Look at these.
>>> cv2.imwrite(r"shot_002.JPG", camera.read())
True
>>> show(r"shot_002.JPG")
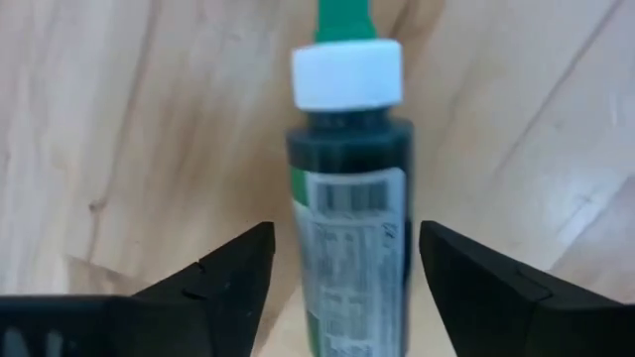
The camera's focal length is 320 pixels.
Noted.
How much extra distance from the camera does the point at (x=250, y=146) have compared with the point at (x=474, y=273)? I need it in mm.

32 millimetres

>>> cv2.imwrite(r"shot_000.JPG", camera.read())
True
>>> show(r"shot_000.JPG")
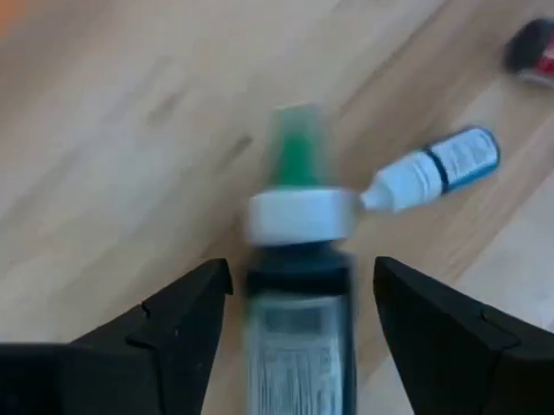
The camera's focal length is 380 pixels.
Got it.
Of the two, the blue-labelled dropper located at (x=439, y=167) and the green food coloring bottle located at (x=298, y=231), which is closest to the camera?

the green food coloring bottle

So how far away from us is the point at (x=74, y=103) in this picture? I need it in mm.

117 millimetres

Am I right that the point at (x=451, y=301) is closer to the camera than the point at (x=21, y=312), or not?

yes

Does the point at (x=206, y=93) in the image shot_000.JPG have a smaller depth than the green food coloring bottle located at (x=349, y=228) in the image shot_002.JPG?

no

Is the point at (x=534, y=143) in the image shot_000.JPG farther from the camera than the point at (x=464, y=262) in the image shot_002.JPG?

yes

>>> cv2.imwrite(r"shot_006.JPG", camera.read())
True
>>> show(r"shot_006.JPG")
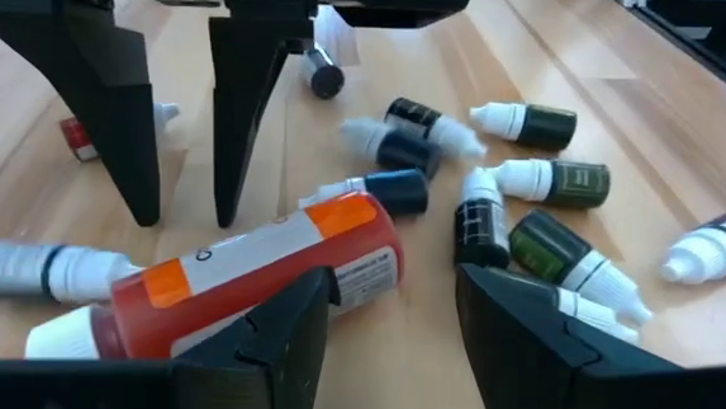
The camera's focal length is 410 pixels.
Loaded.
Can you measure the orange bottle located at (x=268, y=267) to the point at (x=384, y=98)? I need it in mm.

149 millimetres

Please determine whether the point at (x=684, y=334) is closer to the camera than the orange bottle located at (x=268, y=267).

no

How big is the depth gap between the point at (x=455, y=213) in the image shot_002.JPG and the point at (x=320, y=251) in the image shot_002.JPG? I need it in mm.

30 millimetres

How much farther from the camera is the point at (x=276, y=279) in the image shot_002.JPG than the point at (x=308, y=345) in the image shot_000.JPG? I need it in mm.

27 millimetres

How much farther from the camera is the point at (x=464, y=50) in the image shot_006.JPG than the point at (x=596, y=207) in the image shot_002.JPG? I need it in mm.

161 millimetres

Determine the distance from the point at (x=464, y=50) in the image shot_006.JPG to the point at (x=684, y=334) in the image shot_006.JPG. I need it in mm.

206 millimetres

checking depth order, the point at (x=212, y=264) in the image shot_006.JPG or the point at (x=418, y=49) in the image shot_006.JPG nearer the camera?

the point at (x=212, y=264) in the image shot_006.JPG

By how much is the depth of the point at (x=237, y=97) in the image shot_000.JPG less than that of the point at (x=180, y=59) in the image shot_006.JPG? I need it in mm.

124 millimetres

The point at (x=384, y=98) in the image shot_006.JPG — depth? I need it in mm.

229 millimetres

